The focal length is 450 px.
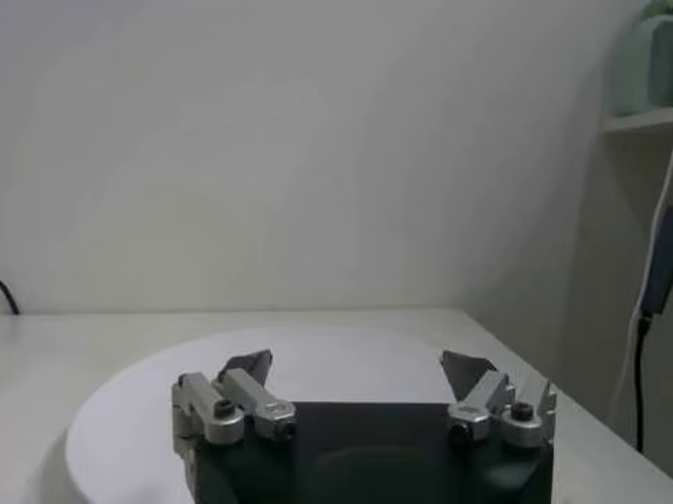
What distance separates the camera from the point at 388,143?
62.2cm

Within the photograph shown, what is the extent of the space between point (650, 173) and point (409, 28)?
422 millimetres

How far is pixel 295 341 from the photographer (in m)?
0.49

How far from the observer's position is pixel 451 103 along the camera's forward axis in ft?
2.03

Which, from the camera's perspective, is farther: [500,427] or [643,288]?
[643,288]

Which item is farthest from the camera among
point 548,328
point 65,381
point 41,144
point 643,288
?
point 548,328

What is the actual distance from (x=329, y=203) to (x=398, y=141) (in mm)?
128

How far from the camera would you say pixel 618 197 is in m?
0.67

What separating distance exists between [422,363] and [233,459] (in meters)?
0.34

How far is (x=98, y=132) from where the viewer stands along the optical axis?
0.59 metres

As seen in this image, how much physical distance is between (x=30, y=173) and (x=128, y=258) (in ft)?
0.54

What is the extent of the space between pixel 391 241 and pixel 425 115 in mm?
181

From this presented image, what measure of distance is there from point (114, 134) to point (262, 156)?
0.20 metres

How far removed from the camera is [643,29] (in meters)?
0.60

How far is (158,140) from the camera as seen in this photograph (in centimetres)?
59.4

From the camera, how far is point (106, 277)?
62.3 cm

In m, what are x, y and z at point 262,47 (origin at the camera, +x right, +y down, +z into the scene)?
(-0.096, -0.266, 0.582)

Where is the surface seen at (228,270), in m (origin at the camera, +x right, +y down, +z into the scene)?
(-0.153, 0.026, 0.635)

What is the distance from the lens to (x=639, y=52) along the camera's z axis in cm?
60.2

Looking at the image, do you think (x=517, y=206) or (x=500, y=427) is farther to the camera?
(x=517, y=206)

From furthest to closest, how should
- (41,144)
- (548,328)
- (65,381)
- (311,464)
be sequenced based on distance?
(548,328) > (41,144) > (65,381) > (311,464)

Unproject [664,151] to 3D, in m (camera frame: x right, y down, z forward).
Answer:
(0.488, -0.150, 0.663)

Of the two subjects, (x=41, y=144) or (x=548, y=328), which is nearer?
(x=41, y=144)
